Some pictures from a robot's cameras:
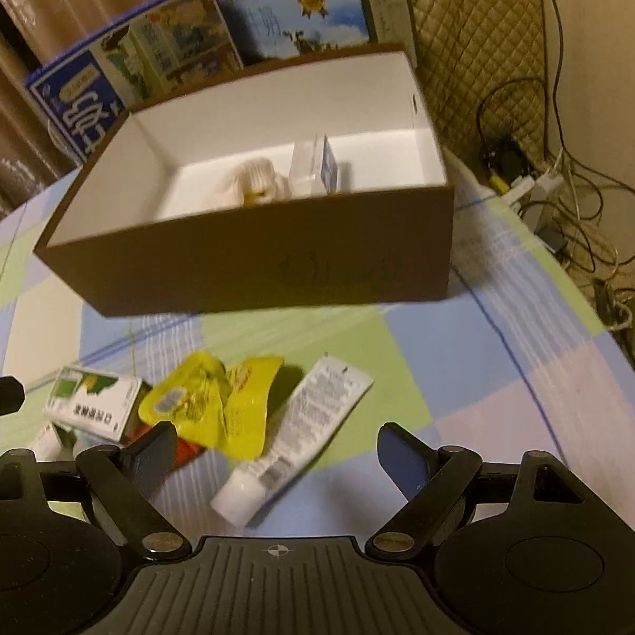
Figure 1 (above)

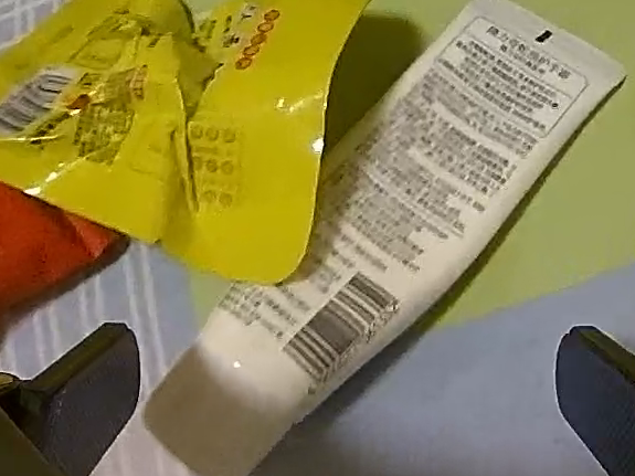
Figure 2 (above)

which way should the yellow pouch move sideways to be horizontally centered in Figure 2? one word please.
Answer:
right
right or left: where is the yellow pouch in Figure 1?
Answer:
left
